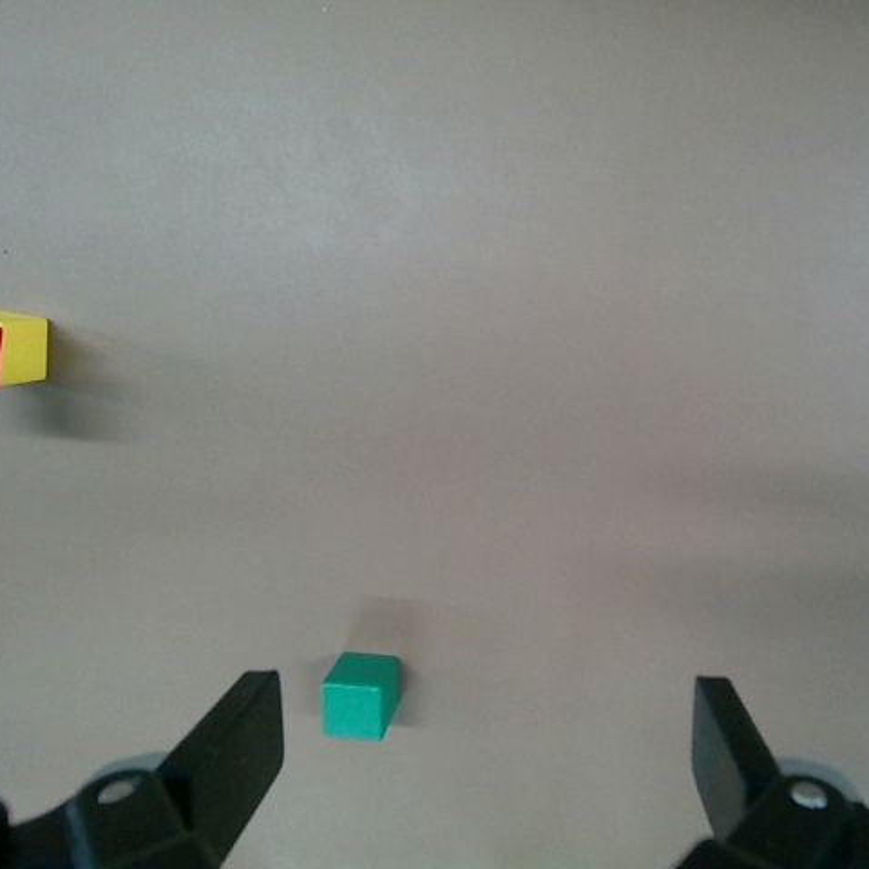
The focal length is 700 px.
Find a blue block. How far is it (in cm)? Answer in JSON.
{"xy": [362, 683], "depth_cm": 56.1}
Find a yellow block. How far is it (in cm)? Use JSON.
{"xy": [24, 334], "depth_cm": 53.4}
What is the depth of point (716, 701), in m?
0.140
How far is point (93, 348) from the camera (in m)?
0.560
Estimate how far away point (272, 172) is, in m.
0.525
